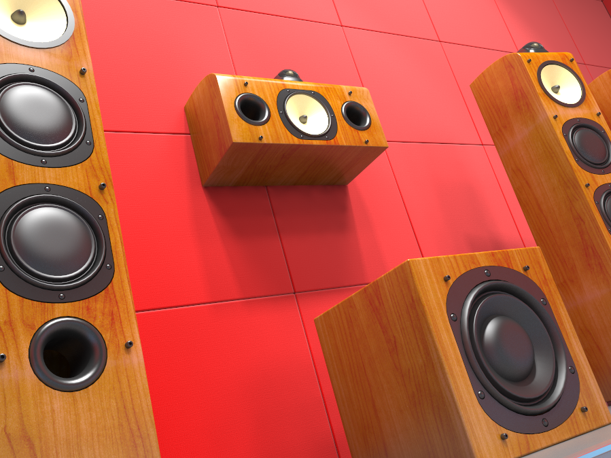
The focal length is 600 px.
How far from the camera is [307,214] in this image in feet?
5.87

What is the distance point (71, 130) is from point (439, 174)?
58.2 inches

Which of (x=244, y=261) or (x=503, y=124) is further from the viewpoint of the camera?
(x=503, y=124)

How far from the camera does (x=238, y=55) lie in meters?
1.93

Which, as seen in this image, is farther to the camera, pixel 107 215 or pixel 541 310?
pixel 541 310

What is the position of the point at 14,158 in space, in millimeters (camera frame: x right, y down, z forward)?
(-414, -100, 856)

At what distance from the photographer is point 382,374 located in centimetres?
113

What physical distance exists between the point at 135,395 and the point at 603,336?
4.21 feet

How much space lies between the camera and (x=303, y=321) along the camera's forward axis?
1.62 metres

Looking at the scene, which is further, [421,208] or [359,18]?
[359,18]

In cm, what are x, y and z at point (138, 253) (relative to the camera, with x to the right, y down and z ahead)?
(-41, 6, 148)

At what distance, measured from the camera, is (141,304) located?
1433 millimetres

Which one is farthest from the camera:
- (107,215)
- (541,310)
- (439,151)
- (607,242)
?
(439,151)

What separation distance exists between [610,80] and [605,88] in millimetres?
38

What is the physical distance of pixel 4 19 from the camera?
3.18ft

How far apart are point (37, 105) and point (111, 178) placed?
15 centimetres

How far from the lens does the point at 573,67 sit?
1.80m

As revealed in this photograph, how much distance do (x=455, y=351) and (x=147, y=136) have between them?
103 centimetres

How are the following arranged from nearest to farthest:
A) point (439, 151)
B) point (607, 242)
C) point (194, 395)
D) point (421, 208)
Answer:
point (194, 395) → point (607, 242) → point (421, 208) → point (439, 151)

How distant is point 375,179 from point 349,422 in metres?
0.95

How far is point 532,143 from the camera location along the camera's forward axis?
174 cm

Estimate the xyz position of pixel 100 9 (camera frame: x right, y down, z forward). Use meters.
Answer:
(-0.59, -0.64, 1.75)

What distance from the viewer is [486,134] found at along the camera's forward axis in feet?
7.83
